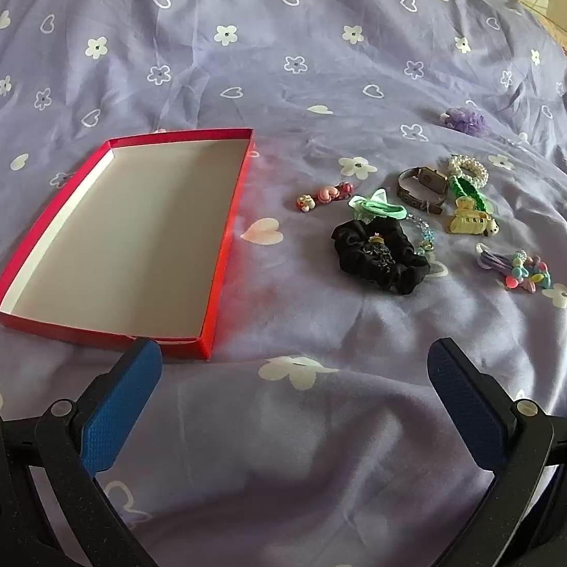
Question: depth of the brown watch
Answer: Approximately 0.334 meters.

Question: depth of the purple scrunchie at (459, 119)
Answer: Approximately 0.441 meters.

Question: depth of the black scrunchie at (396, 267)
Answer: Approximately 0.222 meters.

